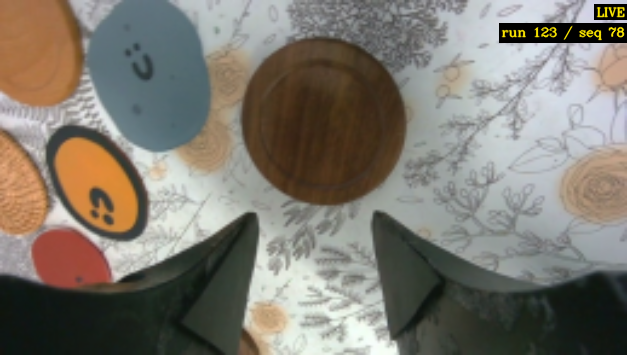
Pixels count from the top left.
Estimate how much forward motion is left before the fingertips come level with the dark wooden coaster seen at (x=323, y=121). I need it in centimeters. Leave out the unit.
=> 5.2
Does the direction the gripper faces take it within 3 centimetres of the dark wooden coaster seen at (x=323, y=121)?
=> Yes.
